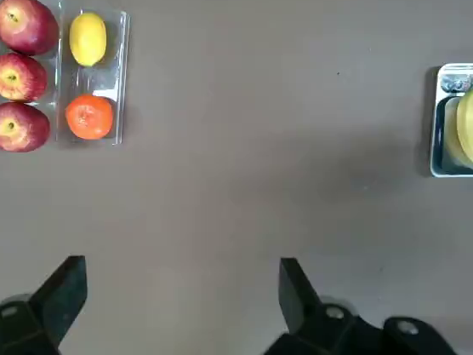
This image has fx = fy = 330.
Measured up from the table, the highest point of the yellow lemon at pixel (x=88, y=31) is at 79 millimeters.
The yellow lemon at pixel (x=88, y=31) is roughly 55 millimeters across.
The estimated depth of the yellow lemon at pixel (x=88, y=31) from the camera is 516 millimeters.
